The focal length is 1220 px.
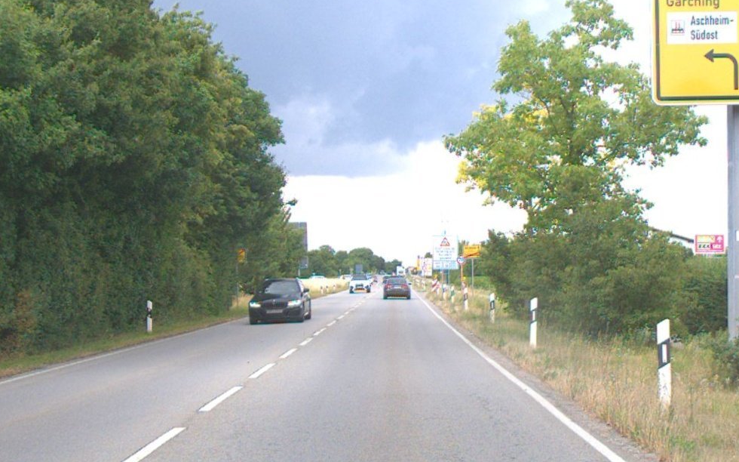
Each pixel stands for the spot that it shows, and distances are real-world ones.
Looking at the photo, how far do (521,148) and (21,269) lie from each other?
10.8 m

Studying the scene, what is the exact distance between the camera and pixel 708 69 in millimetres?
17488

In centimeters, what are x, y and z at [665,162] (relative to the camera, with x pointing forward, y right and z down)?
(2836, 694, -153)

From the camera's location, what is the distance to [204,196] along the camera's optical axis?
128 feet

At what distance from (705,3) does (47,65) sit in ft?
42.6

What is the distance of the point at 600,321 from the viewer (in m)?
24.6

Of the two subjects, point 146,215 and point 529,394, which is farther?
point 146,215

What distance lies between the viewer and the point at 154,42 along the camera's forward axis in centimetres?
3169

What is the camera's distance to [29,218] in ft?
85.4

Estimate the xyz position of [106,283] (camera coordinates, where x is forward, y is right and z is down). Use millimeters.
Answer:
(32450, -6948, 1319)

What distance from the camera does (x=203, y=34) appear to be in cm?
3862

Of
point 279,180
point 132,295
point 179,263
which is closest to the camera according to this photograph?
point 132,295

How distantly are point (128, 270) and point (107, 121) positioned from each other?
9000 mm

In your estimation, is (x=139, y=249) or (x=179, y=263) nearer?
(x=139, y=249)

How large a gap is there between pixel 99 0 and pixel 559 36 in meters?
9.98

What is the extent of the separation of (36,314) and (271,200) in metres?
26.7

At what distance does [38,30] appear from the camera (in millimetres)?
24468

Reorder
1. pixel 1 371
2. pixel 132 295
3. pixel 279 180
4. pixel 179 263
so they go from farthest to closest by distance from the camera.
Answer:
pixel 279 180 > pixel 179 263 > pixel 132 295 > pixel 1 371

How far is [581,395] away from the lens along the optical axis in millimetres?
14697

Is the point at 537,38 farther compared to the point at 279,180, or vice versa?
the point at 279,180

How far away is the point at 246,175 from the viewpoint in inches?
1939

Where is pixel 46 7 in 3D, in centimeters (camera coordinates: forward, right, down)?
(2559, -668, -441)

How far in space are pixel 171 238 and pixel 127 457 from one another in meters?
30.2
